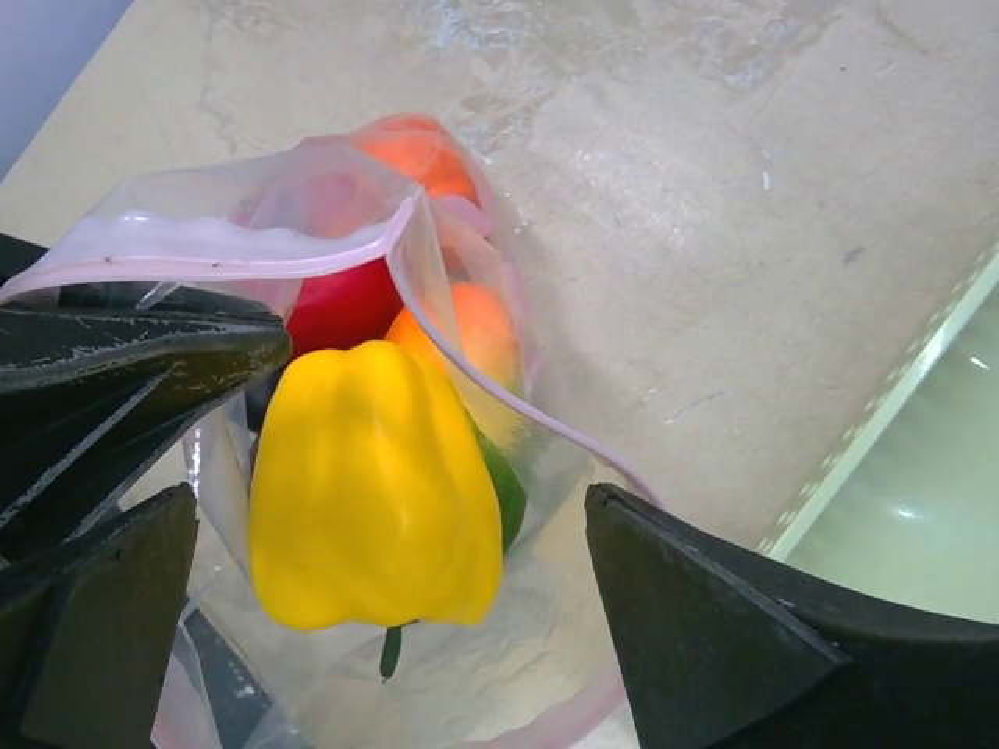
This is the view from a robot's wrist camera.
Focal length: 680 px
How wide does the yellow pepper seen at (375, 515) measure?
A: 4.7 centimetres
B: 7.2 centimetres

B: 7.2 centimetres

